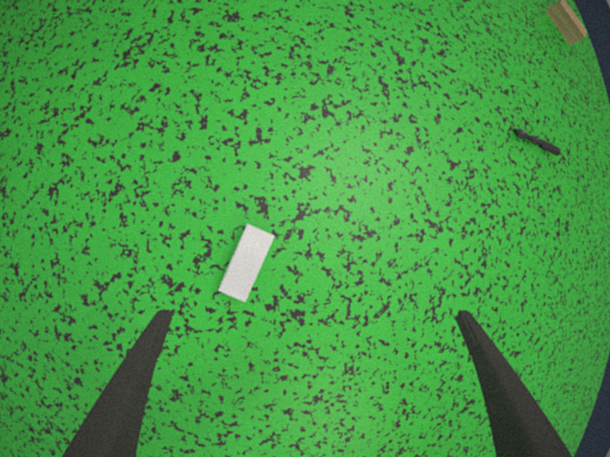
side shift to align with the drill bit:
Right by 273 mm
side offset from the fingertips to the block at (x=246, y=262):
Left by 42 mm
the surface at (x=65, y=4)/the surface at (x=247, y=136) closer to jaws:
The surface at (x=247, y=136)
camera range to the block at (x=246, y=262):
218 mm
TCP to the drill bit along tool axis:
219 mm
